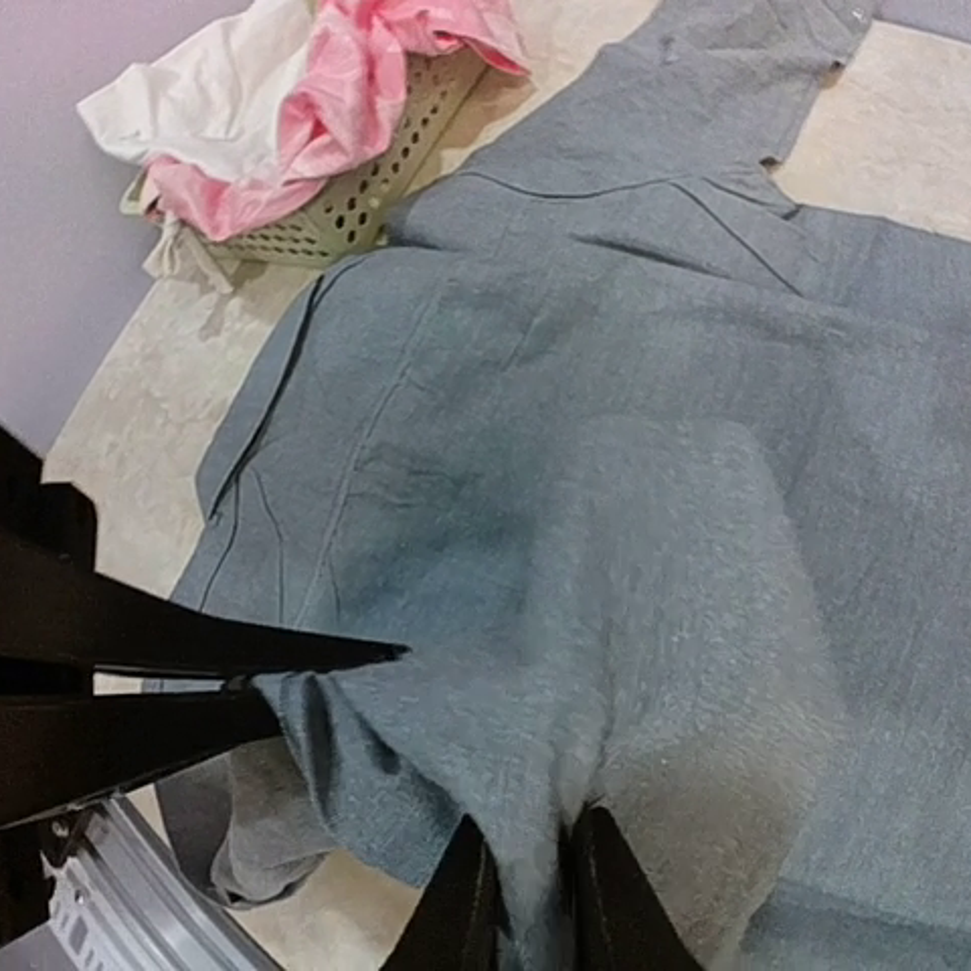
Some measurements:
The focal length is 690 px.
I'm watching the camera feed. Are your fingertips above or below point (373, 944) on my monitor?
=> above
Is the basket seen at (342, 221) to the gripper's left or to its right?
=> left
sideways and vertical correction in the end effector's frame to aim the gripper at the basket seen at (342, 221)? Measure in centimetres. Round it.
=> left by 11; up by 7
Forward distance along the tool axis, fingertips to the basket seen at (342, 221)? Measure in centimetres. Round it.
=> 37
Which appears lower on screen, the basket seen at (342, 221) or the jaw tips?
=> the jaw tips
